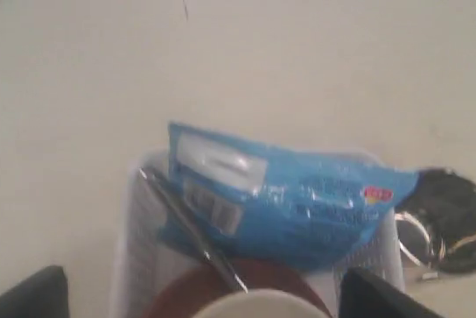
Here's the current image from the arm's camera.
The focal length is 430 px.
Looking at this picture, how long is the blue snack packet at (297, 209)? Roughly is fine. Maybe 11 centimeters.
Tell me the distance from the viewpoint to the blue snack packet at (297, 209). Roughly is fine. About 22 centimeters.
